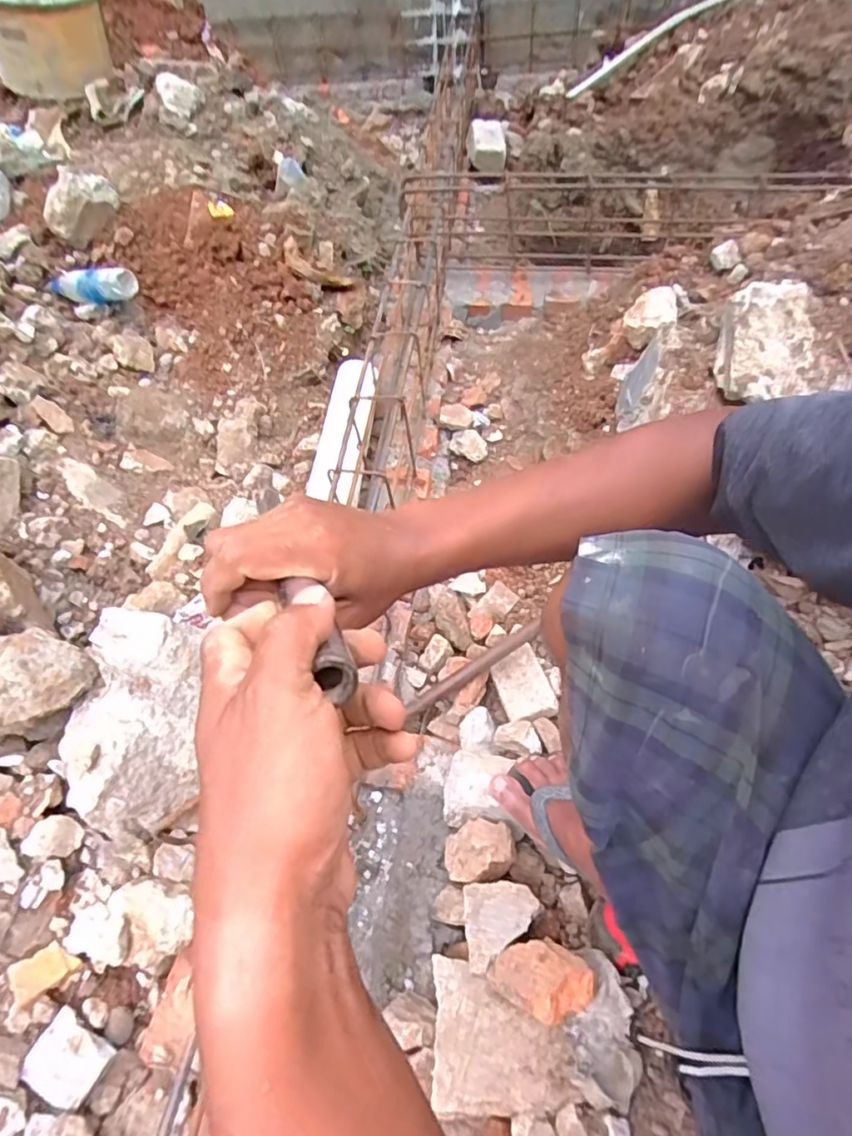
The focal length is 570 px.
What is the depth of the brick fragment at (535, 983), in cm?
56.3
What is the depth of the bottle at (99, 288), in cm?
110.1
